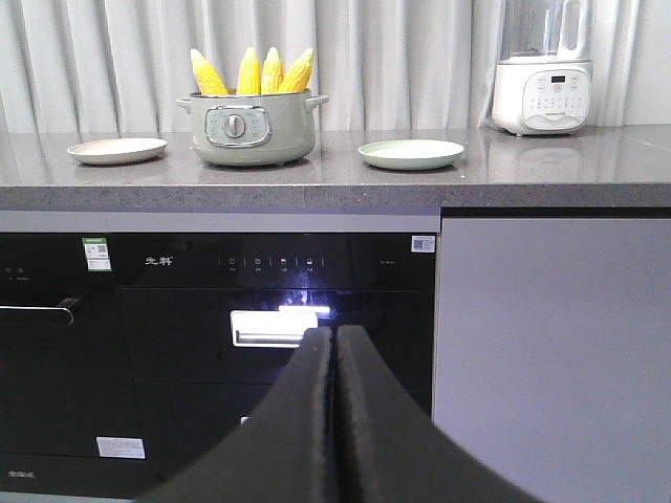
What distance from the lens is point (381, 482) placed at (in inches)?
2.46

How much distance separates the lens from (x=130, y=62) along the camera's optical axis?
1.54m

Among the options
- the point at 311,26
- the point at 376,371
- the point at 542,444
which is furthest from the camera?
the point at 311,26

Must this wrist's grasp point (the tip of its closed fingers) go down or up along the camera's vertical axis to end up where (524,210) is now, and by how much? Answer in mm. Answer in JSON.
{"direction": "up", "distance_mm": 73}

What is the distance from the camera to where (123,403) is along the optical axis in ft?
3.50

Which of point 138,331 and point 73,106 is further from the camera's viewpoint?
point 73,106

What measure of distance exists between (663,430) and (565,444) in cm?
18.3

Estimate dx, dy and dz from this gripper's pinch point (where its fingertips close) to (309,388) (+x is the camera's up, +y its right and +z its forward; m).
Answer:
(0.004, -0.004, -0.032)

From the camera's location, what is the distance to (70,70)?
150.3cm

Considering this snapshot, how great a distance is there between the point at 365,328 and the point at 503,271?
0.27 metres

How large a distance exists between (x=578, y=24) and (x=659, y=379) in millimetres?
877

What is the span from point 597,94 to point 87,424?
1.49 meters

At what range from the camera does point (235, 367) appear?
105.7 centimetres

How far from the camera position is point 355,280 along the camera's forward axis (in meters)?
0.95

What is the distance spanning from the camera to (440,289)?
3.080 feet

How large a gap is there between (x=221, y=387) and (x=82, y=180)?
48.8 cm

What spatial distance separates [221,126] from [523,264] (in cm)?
61.3

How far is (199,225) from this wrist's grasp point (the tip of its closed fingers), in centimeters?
83.1

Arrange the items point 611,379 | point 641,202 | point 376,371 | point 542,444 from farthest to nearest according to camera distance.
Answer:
point 542,444 > point 611,379 > point 641,202 > point 376,371

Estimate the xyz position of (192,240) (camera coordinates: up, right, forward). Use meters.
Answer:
(-0.009, -0.252, 0.930)

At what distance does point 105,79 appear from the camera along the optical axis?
157.0 cm

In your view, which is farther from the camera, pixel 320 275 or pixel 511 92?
pixel 511 92

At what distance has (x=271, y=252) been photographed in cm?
95.1

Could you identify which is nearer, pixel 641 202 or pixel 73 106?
pixel 641 202

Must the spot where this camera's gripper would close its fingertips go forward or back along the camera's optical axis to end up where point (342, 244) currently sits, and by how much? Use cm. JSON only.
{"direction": "forward", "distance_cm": 81.2}

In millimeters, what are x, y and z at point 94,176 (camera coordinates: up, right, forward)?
(109, -441, 968)

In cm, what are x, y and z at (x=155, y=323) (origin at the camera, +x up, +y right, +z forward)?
(-16.7, -33.9, 99.6)
